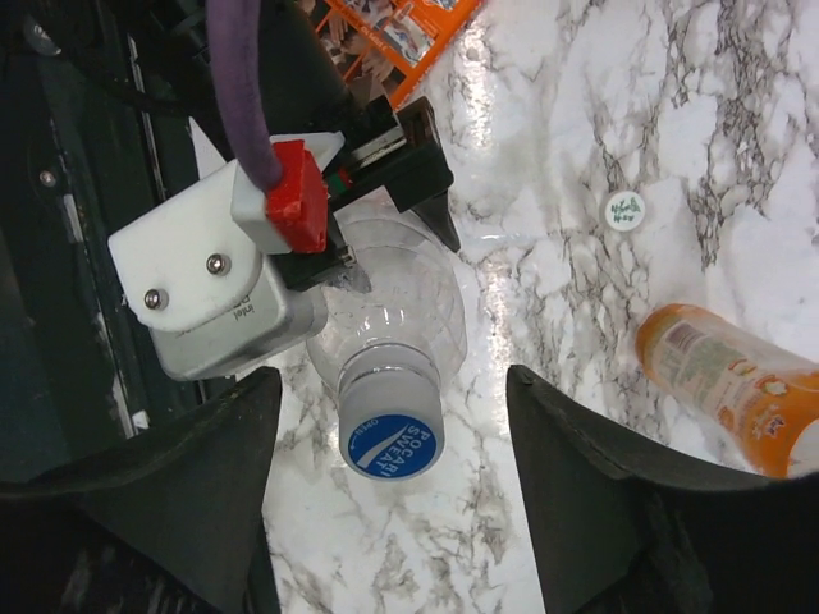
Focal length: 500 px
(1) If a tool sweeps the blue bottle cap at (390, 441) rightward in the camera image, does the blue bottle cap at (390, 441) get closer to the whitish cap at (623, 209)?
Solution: yes
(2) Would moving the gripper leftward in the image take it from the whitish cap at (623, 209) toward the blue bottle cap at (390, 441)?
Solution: yes
